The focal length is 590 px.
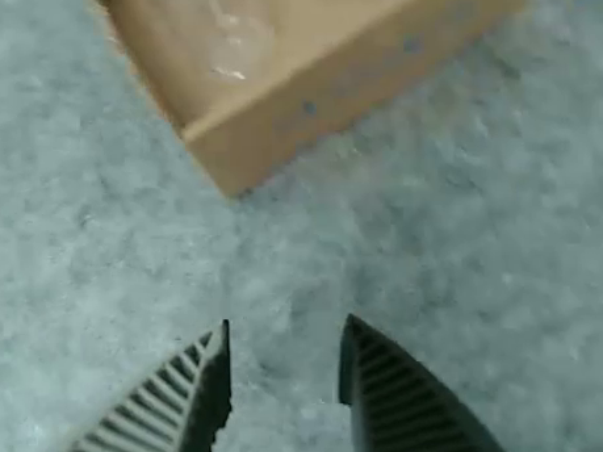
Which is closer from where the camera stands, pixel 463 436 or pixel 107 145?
pixel 463 436

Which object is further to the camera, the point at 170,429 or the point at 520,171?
the point at 520,171

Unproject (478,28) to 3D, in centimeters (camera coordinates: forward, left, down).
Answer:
(23.3, -6.8, -7.6)

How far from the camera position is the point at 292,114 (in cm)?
21.7

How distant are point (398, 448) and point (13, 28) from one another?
0.941 feet

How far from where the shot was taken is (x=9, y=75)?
282 millimetres

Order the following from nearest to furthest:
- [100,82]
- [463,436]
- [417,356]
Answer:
[463,436]
[417,356]
[100,82]

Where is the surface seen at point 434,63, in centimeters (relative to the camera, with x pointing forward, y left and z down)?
(23.5, -5.2, -6.3)

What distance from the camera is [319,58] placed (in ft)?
0.66

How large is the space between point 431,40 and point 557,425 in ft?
0.46

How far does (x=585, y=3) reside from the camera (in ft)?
0.74

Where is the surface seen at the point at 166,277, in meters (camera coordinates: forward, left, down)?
(0.231, 0.053, 0.020)

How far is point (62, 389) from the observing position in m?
0.23

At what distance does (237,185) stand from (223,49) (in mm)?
79

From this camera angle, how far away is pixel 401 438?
0.09 meters

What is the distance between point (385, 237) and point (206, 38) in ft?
0.44

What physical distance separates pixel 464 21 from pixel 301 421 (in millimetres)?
157

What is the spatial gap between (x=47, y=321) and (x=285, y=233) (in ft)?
0.34

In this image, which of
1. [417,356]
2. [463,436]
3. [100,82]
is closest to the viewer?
[463,436]

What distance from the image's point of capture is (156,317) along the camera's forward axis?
0.23 metres

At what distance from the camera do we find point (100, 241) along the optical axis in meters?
0.24

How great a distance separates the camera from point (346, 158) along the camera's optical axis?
0.23m
